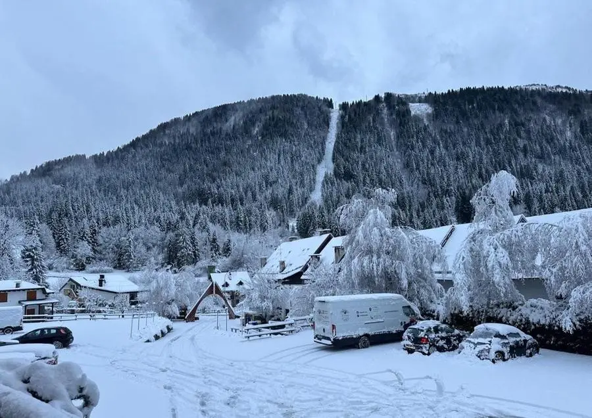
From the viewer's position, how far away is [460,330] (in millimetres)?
22172

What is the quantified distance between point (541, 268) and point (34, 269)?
7628 cm

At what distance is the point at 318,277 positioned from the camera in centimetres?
3206

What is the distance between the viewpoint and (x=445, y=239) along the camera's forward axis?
3475cm

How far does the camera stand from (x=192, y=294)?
64750 millimetres

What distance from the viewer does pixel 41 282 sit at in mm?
68250

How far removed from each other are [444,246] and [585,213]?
17839 mm

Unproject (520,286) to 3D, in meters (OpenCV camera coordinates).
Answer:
(15.04, 5.18, 26.30)

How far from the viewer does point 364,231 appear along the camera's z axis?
1055 inches

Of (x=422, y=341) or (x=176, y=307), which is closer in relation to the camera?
(x=422, y=341)

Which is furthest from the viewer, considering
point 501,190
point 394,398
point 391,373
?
point 501,190

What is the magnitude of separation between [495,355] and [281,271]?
38054mm

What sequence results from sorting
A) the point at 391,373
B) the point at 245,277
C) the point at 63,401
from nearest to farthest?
the point at 63,401, the point at 391,373, the point at 245,277

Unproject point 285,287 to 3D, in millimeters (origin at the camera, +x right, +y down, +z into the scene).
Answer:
(-1064, 8206, 41000)

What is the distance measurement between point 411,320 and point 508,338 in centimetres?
684

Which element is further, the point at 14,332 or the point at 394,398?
the point at 14,332

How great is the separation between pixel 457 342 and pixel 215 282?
40.5 m

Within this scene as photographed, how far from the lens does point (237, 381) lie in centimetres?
1466

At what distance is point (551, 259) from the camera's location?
16.9 meters

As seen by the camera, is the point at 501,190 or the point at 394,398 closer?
the point at 394,398

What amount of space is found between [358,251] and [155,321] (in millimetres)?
23121

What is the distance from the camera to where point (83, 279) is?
76.4m

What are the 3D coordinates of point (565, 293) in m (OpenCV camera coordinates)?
(11.09, 3.48, 16.17)
